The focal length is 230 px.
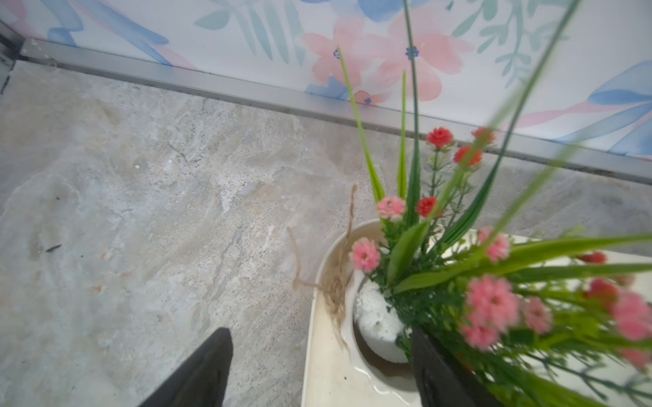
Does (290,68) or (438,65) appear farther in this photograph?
(290,68)

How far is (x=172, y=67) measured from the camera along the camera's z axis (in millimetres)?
261

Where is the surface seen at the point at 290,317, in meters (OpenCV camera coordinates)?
(-0.030, 0.097, 0.214)

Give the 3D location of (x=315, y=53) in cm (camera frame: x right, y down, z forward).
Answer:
(-0.6, -13.8, 21.8)

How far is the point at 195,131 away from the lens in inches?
9.45

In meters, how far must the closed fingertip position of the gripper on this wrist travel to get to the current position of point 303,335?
0.13

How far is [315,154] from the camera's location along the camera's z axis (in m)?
0.24

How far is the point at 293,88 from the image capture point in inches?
10.35

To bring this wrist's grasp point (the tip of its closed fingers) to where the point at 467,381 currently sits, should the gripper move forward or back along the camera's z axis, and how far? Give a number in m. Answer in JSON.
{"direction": "back", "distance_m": 0.029}

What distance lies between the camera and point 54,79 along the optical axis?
24.3cm

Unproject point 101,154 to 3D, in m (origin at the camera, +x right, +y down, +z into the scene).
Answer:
(-0.224, -0.050, 0.231)

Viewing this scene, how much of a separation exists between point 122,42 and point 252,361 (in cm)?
33.6

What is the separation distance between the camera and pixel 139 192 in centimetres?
22.7

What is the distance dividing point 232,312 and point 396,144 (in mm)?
230

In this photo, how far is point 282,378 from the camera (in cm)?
20.5

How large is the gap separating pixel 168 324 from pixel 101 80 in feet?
0.82

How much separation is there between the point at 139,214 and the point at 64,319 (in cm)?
10.5

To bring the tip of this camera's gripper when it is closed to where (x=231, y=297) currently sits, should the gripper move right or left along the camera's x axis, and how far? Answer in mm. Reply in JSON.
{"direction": "left", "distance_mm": 85}

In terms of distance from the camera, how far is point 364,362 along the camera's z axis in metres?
0.14

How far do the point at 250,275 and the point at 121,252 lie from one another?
124 millimetres

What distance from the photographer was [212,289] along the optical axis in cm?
21.5

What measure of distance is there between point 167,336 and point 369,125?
0.28 meters

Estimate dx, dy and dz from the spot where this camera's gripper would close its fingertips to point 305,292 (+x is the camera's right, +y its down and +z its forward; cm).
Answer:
(-1.5, 2.7, 12.4)

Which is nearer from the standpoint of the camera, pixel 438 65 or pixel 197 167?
pixel 438 65

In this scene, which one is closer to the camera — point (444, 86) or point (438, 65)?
point (438, 65)
